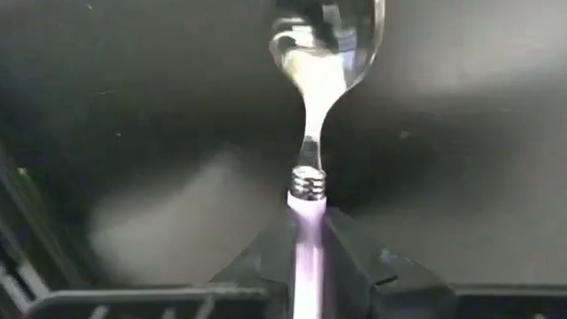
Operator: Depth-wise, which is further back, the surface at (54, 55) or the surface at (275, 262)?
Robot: the surface at (54, 55)
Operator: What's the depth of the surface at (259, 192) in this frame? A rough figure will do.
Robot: about 11 cm
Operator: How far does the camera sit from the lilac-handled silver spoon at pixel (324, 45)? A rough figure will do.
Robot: about 9 cm
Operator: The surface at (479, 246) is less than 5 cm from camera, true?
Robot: no
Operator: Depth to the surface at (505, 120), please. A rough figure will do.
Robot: about 9 cm
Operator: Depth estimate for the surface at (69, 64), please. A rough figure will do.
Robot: about 10 cm
